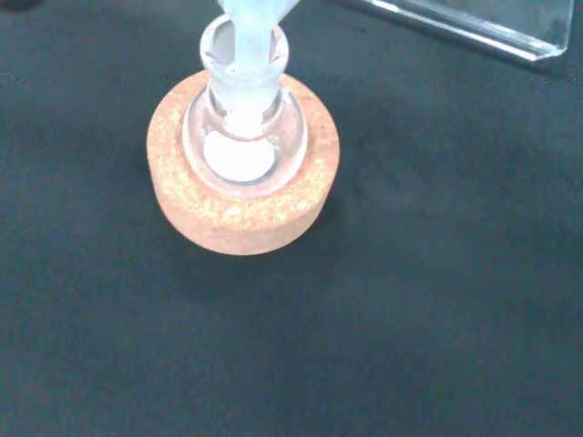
the spot at pixel (247,340) vs the spot at pixel (432,188) farther:
the spot at pixel (432,188)
the spot at pixel (21,344) or the spot at pixel (336,179) in front:
the spot at pixel (21,344)
the spot at pixel (444,192) depth estimate:
26.6 centimetres
the spot at pixel (101,222) distance to camera:
23.6 centimetres
camera range to the spot at pixel (322,127):
23.7 centimetres
